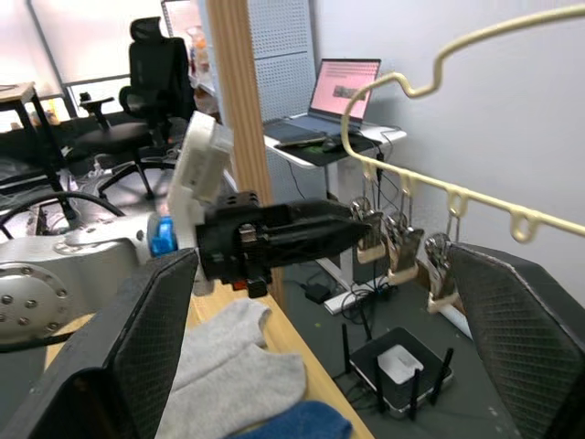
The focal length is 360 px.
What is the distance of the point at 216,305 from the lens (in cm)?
50.9

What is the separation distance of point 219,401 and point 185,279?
1.101 ft

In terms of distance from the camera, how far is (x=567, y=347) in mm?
62

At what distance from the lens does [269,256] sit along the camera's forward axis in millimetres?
234

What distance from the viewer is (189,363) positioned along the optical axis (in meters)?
0.419

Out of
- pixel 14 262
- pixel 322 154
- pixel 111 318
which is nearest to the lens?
pixel 111 318

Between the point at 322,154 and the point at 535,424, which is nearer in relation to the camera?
the point at 535,424

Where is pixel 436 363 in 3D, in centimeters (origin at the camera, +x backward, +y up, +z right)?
(-110.4, -45.8, 44.8)

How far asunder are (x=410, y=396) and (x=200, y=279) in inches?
39.13

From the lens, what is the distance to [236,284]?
244mm

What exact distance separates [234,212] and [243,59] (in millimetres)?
274

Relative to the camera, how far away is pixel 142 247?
0.231 metres

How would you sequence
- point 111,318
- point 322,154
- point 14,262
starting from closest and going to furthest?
1. point 111,318
2. point 14,262
3. point 322,154

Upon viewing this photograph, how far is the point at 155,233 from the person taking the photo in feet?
0.777

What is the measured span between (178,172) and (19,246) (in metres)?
0.112

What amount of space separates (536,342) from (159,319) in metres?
0.076

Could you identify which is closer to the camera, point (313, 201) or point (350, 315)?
point (313, 201)

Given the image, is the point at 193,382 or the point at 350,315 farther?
the point at 350,315

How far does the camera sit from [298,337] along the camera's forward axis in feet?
1.451

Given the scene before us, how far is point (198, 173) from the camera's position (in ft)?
0.701

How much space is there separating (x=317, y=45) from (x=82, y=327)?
1.799 metres

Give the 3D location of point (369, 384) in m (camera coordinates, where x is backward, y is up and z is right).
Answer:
(-1.035, -0.491, 0.224)

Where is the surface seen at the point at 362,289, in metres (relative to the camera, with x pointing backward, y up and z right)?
(-1.401, -0.286, 0.273)
